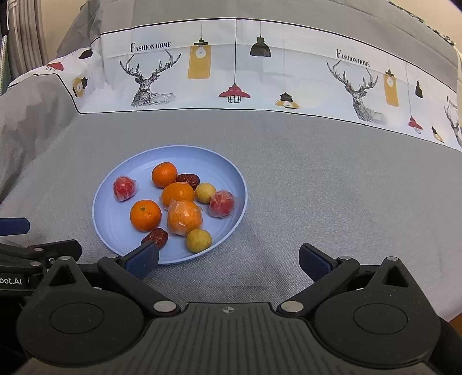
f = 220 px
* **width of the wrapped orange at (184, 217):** 0.038 m.
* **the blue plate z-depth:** 0.243 m.
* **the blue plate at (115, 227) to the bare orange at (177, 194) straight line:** 0.092 m.
